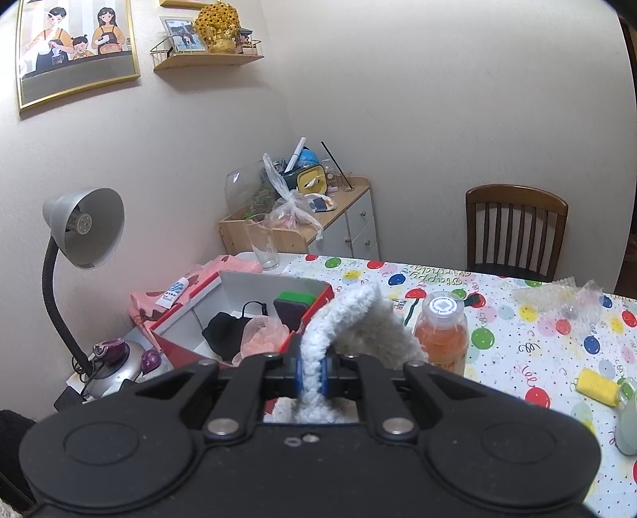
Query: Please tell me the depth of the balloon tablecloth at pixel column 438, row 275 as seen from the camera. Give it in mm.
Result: Approx. 604 mm
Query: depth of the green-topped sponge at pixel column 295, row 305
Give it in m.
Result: Approx. 0.447 m
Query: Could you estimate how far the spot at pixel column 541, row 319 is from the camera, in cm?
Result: Approx. 41.3 cm
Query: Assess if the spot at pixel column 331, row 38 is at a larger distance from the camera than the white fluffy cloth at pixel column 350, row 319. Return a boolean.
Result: True
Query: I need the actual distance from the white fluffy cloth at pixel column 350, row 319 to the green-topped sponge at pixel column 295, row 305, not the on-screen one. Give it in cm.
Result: Approx. 31.5 cm
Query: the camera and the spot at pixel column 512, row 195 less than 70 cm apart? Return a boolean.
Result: False
